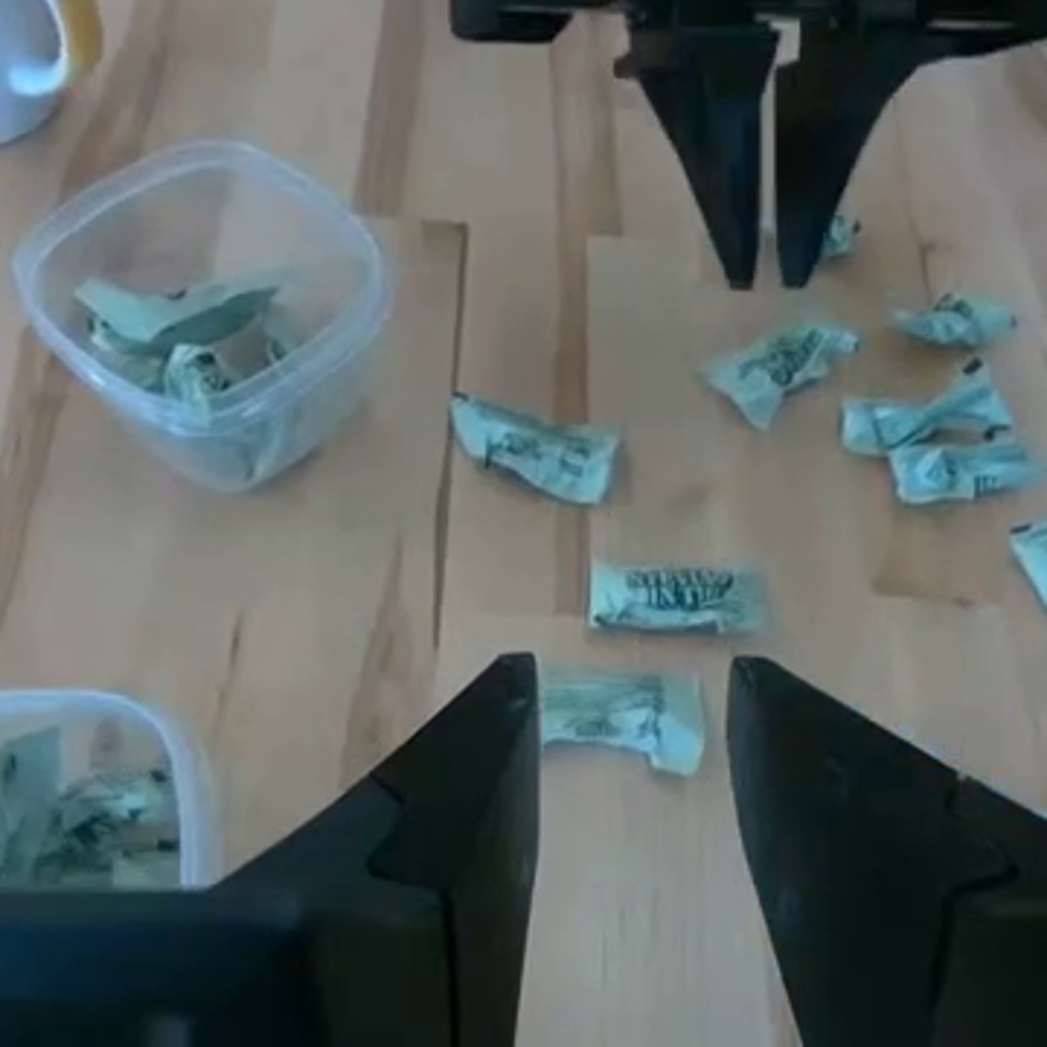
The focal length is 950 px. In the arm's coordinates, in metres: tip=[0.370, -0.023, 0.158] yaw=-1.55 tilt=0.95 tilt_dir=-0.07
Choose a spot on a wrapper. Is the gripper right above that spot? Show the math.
Wrapper: at (626, 716)
Where the gripper would land: (522, 943)
Offset right in the picture: about 0.026 m
Offset up in the picture: about 0.055 m
Picture right, in the arm's axes = (cos(yaw), sin(yaw)) = (cos(-1.55), sin(-1.55)) = (0.021, -1.000)
Picture up, in the arm's axes = (-sin(yaw), cos(yaw)) = (1.000, 0.021)
Move = offset right * picture right + offset up * picture up = 0.026 * (0.021, -1.000) + 0.055 * (1.000, 0.021) = (0.056, -0.025) m
New position = tip + move = (0.370, -0.023) + (0.056, -0.025) = (0.426, -0.048) m
Length of the move = sqrt(0.056^2 + (-0.025)^2) = 0.061 m
Lined up (within 0.02 m)? 0.061 >= 0.02, so no
